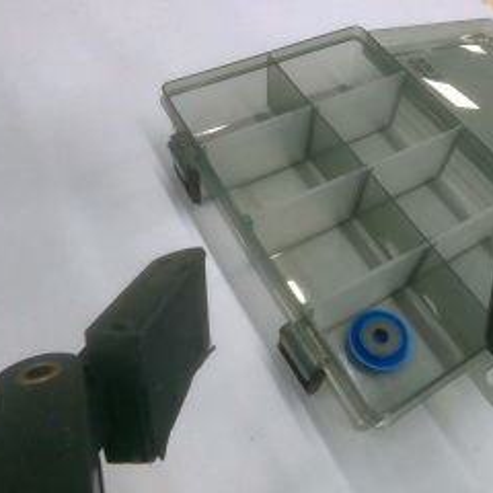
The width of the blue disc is 2.8 cm.
